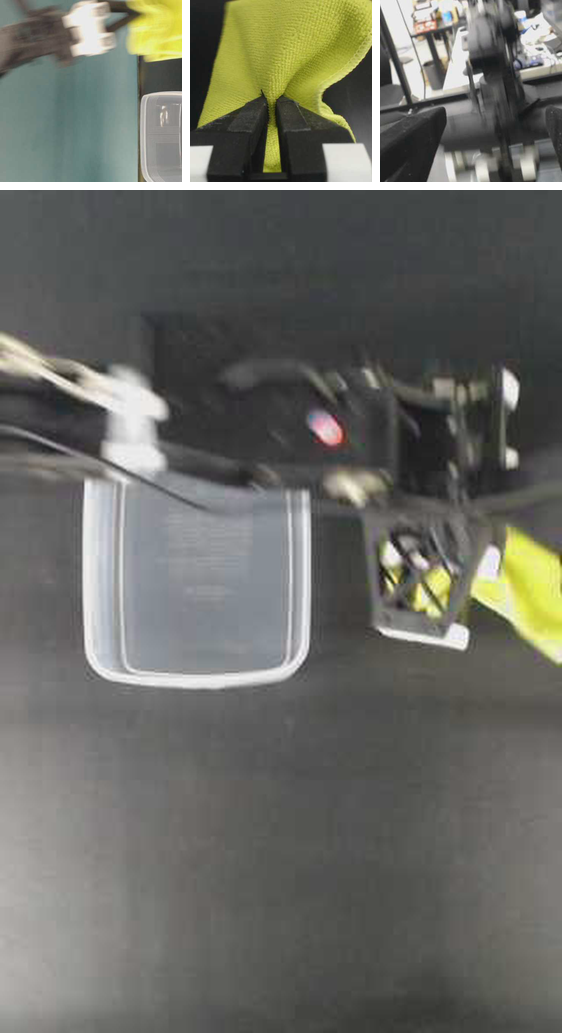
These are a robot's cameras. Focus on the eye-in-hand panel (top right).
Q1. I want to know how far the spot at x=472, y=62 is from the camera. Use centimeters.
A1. 32.2 centimeters

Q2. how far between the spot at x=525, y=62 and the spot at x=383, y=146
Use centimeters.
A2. 108.0 centimeters

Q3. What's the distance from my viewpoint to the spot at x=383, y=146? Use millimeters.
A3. 91 millimeters

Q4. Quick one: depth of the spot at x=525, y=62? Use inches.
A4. 45.0 inches

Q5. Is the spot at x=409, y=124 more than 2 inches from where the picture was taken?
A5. yes

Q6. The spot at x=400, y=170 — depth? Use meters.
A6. 0.123 meters

